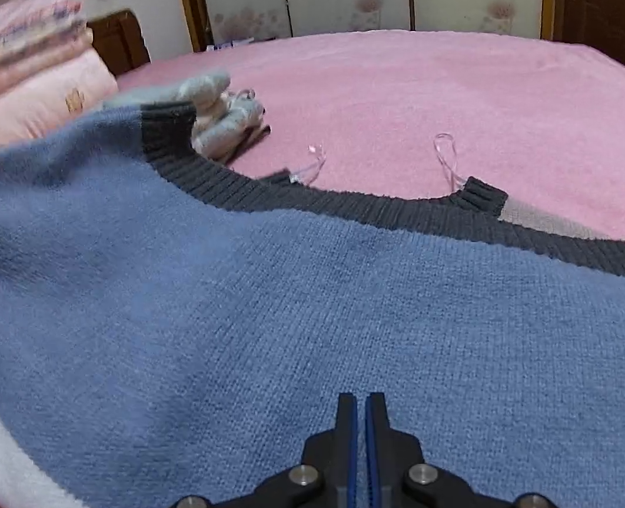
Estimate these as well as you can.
Prompt: How far back from the lens is the bed near (x=475, y=98)?
[1] 0.233 m [2] 0.408 m [3] 0.133 m
Response: 2

Prompt: Can you estimate how far the spot at pixel (x=285, y=56) is from the bed near (x=475, y=98)?
[1] 0.736 m [2] 0.397 m
Response: 1

Prompt: Looking at this photo, is the spot at pixel (x=454, y=336) farther from the camera than the spot at pixel (x=245, y=455)?
[1] No [2] Yes
Response: 2

Prompt: How far away from the viewer does the spot at pixel (x=555, y=364) sit?
[1] 0.028 m [2] 0.217 m [3] 0.110 m [4] 0.056 m
Response: 3

Prompt: Depth reading at the spot at pixel (x=285, y=56)?
[1] 0.095 m [2] 0.960 m [3] 0.205 m [4] 0.444 m
Response: 2

Prompt: Is the spot at pixel (x=395, y=246) in excess of 0.1 m from the lens?
[1] No [2] Yes
Response: 2

Prompt: Check the photo: how much farther is the spot at pixel (x=528, y=211) than the spot at pixel (x=444, y=385)?
[1] 0.154 m [2] 0.091 m
Response: 2

